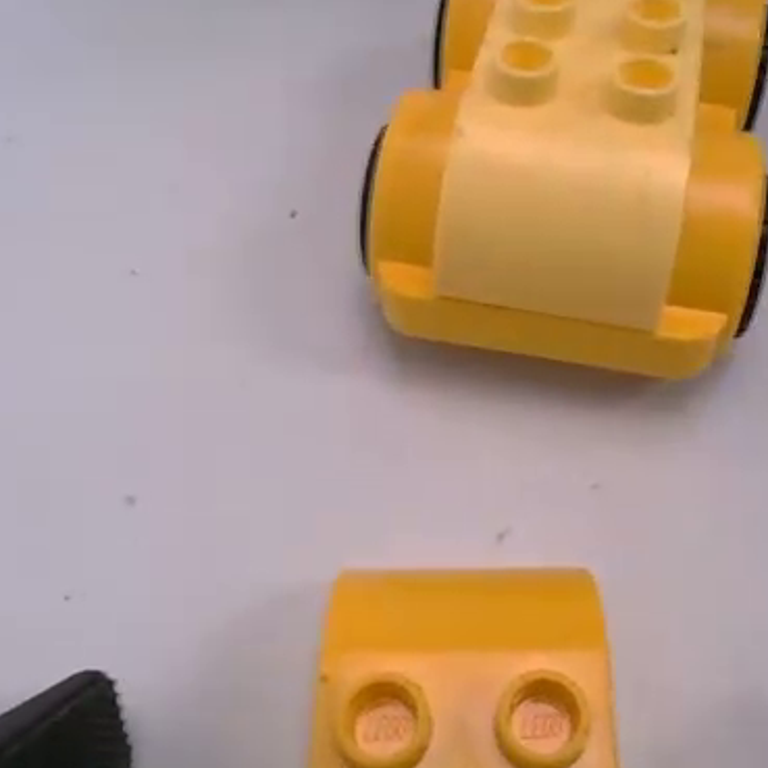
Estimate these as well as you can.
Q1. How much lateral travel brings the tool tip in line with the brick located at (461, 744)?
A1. Left: 0.5 centimeters.

